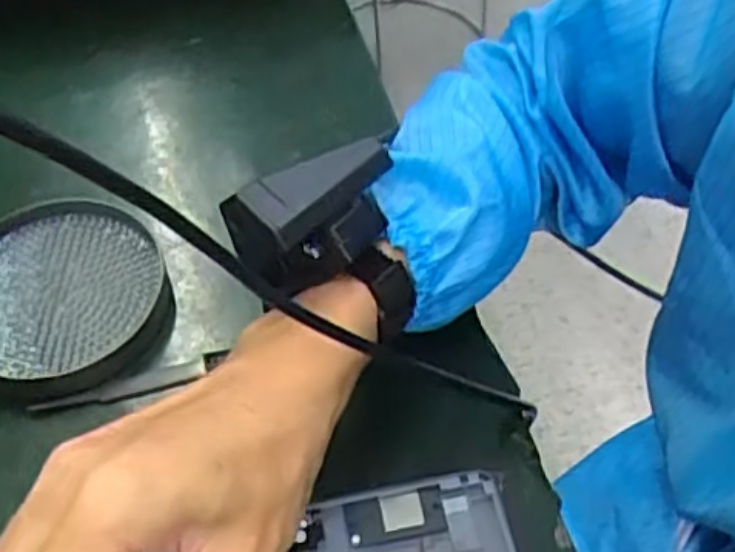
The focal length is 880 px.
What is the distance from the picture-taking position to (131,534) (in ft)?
0.86

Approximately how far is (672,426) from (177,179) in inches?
11.84

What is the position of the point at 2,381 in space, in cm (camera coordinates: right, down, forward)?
(-17.5, 5.1, 41.3)

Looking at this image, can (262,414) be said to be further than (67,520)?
Yes

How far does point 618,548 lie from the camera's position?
511mm

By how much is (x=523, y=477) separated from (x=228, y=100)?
1.012 feet

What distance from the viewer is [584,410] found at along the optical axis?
1.28 meters

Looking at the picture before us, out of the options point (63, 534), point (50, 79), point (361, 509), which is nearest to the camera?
point (63, 534)

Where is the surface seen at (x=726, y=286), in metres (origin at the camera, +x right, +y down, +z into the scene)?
(0.142, 0.004, 0.354)

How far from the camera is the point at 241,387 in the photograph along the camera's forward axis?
1.017ft

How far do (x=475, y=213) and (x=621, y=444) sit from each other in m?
0.29

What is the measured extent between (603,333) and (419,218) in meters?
1.02

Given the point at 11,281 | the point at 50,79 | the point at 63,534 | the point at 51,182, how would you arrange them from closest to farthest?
the point at 63,534, the point at 11,281, the point at 51,182, the point at 50,79

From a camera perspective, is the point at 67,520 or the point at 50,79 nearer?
the point at 67,520

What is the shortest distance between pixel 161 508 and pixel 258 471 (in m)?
0.04

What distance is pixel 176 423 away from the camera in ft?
0.95

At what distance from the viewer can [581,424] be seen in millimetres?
1266

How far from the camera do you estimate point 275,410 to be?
306mm

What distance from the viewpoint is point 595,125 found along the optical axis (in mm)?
388

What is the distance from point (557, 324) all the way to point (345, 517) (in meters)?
0.99

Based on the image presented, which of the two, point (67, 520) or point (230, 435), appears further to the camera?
point (230, 435)

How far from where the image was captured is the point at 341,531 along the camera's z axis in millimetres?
360

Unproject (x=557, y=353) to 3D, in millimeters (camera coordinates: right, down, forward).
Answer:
(282, 116, 1320)
